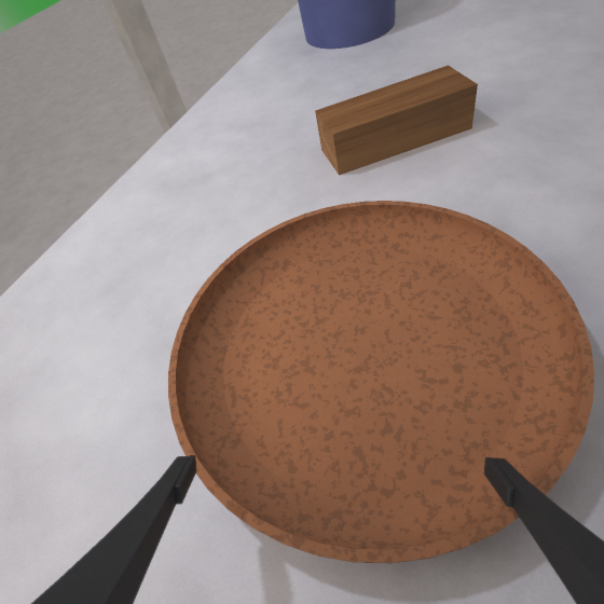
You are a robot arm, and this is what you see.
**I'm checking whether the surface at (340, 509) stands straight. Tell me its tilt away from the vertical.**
approx. 68 degrees

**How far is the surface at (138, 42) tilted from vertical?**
approx. 1 degree

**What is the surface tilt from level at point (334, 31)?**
approx. 87 degrees

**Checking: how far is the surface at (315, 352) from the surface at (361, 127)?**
approx. 16.1 centimetres

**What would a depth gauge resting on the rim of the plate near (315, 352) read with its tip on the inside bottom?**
approx. 1.6 centimetres

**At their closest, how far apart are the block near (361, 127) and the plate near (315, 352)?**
approx. 6.0 centimetres

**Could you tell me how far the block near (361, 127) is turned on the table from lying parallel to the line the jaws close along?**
approx. 18 degrees

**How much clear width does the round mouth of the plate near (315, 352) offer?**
approx. 17.0 centimetres

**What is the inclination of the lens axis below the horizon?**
approx. 49 degrees

